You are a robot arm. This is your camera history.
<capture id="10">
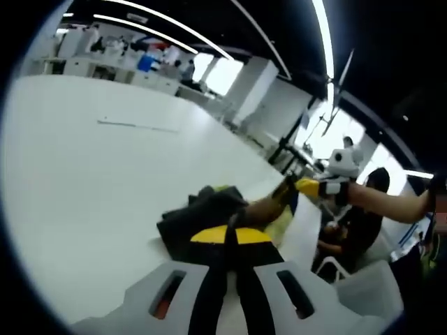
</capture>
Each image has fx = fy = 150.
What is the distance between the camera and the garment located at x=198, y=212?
It's roughly 19.5 centimetres from the lens.

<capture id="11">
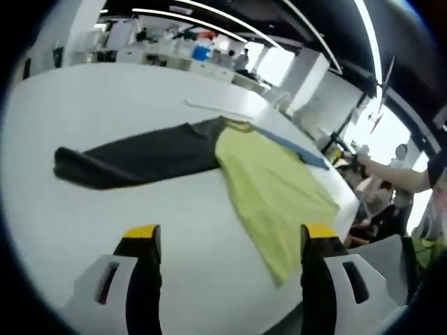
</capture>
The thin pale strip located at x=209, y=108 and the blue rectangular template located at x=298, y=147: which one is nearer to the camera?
I'd say the thin pale strip.

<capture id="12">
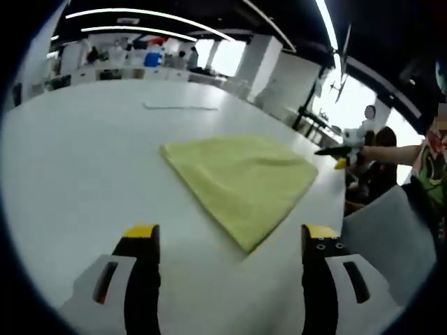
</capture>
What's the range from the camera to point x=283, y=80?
I'd estimate 402.3 centimetres.

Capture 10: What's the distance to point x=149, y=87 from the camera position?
It's 178.4 centimetres away.

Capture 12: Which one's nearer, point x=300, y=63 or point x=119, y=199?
Point x=119, y=199 is closer to the camera.

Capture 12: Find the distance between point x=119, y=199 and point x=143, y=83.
75.8 centimetres or so.

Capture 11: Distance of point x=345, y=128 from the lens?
83.8 centimetres or so.

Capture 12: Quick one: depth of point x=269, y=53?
About 337.7 centimetres.

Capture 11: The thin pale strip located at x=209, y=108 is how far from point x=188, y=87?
Roughly 20.5 centimetres in a straight line.

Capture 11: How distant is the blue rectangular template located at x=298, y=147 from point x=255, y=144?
Close to 27.0 centimetres.

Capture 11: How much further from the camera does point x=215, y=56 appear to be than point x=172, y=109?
I'd say 325.7 centimetres.

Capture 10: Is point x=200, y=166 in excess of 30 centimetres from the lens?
Yes

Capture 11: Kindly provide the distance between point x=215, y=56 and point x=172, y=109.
Straight line: 450.4 centimetres.

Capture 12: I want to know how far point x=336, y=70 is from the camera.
It's about 293.6 centimetres away.

